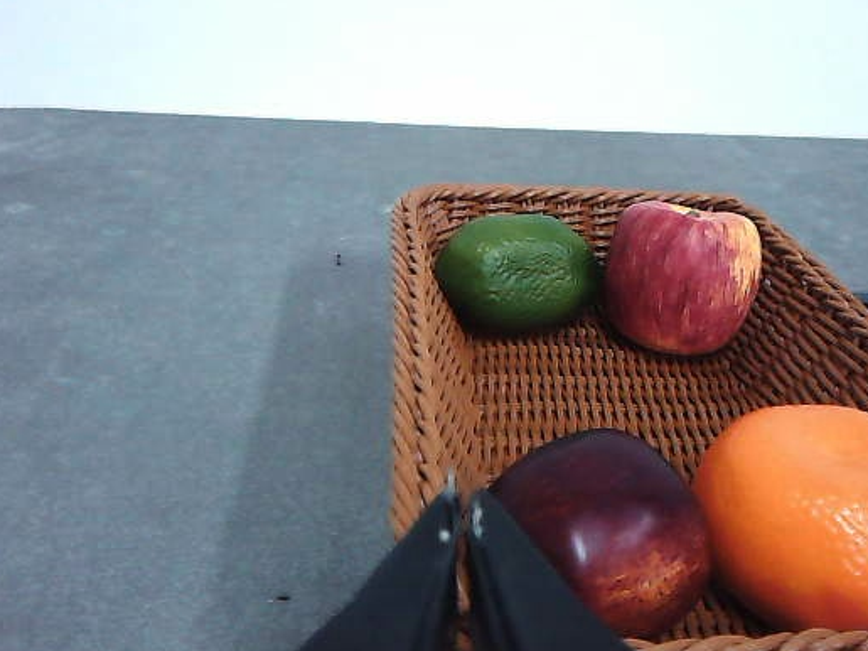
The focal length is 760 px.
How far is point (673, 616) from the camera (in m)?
0.208
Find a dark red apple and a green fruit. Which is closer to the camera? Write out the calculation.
Dark red apple: pixel (595, 496), depth ≈ 20.7 cm
Green fruit: pixel (513, 272), depth ≈ 35.4 cm
Compare the depths: 20.7 < 35.4
Closer: dark red apple
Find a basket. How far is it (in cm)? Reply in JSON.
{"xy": [479, 398], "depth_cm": 33.9}
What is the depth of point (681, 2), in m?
0.684
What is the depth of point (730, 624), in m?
0.243
